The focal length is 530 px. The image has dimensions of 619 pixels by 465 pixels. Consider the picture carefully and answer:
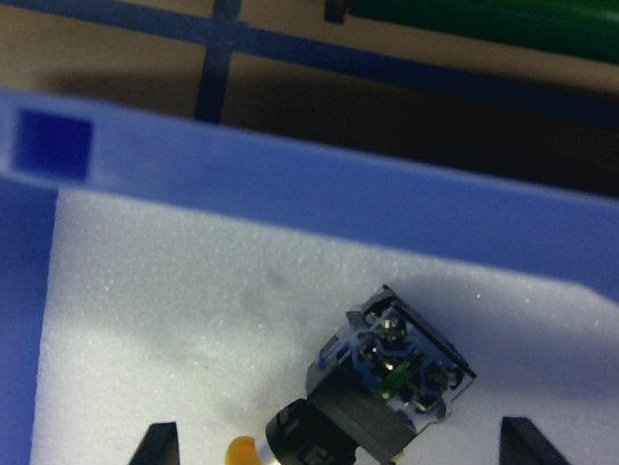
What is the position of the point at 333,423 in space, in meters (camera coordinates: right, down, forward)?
(0.007, 0.059, 0.161)

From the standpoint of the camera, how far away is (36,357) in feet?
0.634

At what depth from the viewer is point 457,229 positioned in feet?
0.227

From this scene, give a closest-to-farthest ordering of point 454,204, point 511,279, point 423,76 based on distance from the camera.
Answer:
1. point 454,204
2. point 511,279
3. point 423,76

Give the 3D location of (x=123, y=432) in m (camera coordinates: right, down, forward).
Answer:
(-0.070, 0.075, 0.195)

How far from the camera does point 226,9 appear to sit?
19.9 cm

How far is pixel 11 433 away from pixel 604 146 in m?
0.245

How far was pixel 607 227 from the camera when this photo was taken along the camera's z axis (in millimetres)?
68

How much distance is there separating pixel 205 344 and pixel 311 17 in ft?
0.415

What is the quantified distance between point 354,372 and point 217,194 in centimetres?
10.2

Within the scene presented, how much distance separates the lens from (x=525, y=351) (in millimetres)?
181

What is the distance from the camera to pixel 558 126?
0.199 meters

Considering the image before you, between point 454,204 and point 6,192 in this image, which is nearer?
point 454,204

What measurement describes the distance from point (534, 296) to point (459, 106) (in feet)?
0.245

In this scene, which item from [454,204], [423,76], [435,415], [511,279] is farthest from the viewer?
[423,76]

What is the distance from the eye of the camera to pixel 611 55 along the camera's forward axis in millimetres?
136

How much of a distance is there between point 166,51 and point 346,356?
0.133m

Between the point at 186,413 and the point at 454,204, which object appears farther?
the point at 186,413

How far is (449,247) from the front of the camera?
6.9 cm

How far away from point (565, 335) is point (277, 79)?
13.7cm

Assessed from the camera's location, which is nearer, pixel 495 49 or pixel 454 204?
pixel 454 204

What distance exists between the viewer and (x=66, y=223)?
18.6 cm

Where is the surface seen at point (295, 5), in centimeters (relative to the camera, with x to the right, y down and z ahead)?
(-0.5, -8.5, 19.8)
